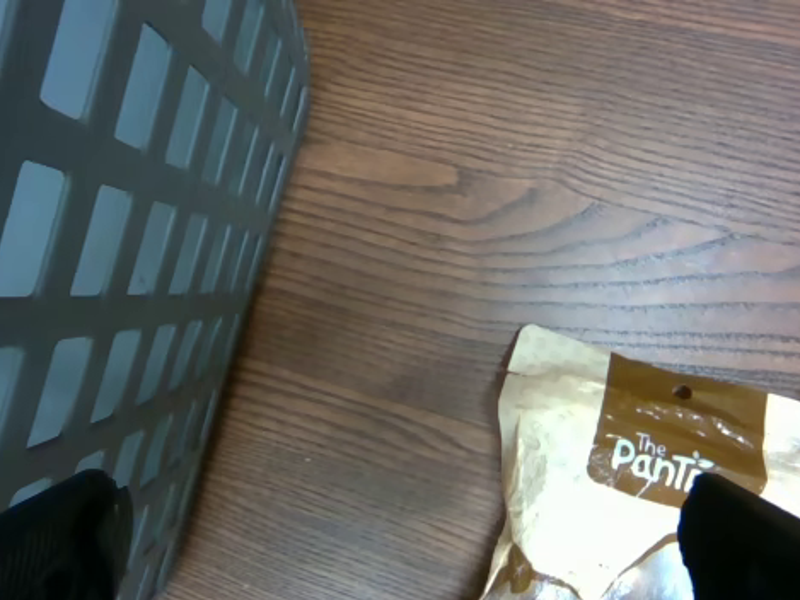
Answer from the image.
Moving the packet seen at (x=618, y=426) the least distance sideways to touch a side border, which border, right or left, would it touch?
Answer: right
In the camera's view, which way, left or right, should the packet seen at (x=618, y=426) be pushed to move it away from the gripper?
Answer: right
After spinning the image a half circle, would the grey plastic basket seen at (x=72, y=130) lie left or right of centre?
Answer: right
